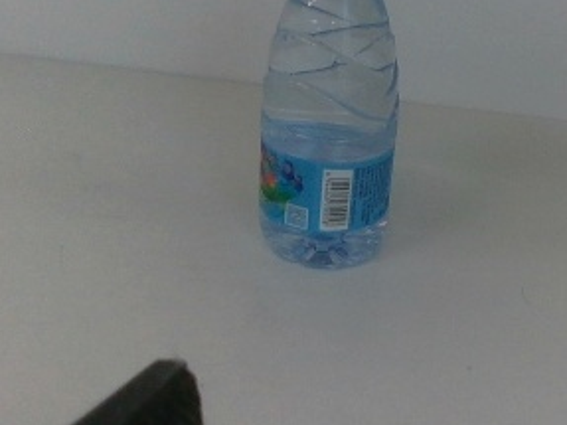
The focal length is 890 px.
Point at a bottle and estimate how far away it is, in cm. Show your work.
Pixel: (332, 97)
Edge pixels: (264, 89), (398, 92)
Size in the image = sqrt((398 - 264)**2 + (92 - 89)**2) = 134 px
Real size ~ 6.5 cm
Distance = focal length * real size / size in the image = 890 * 6.5 / 134 = 43.2 cm
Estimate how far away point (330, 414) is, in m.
0.359
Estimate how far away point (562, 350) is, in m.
0.416
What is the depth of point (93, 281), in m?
0.419
